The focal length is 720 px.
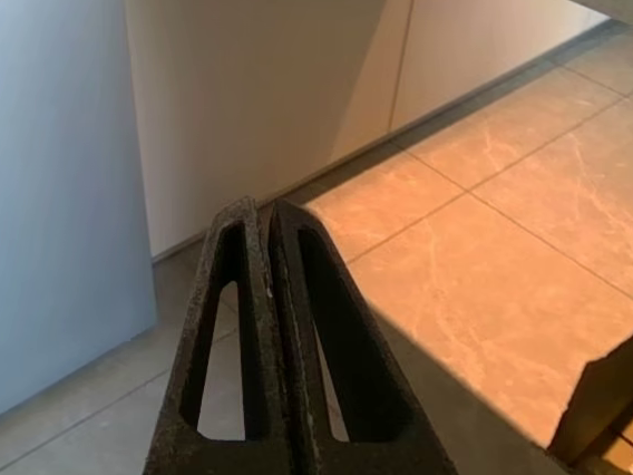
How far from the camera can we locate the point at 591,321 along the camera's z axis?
1.351m

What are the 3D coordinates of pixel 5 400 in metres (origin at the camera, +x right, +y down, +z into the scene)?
(-0.488, 0.255, 1.075)

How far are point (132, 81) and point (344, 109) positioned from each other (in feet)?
1.674

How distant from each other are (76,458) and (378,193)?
31.99 inches

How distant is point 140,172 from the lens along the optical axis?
1013 millimetres

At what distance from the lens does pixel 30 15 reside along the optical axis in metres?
0.763

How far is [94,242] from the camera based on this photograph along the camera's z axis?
1.022 meters

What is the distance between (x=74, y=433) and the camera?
1104 millimetres

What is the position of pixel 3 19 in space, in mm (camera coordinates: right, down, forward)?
(-338, -237, 744)

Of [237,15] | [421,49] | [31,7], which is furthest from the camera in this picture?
[421,49]

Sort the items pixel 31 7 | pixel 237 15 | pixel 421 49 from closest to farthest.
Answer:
pixel 31 7, pixel 237 15, pixel 421 49

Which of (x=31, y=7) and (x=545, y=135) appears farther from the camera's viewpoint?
(x=545, y=135)

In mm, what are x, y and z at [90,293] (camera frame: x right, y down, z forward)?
(-348, 85, 1076)

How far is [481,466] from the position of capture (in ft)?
3.705

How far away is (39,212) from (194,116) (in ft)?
1.028

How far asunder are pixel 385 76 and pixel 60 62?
2.459 ft

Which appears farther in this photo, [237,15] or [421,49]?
[421,49]

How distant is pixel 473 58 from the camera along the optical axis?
1617 millimetres

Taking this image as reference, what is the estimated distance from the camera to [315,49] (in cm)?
124.7

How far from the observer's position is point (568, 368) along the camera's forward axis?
1.274 meters

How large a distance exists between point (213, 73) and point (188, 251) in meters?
0.387

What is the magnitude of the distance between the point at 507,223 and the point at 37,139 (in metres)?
0.978

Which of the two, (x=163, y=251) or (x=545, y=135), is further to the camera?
(x=545, y=135)
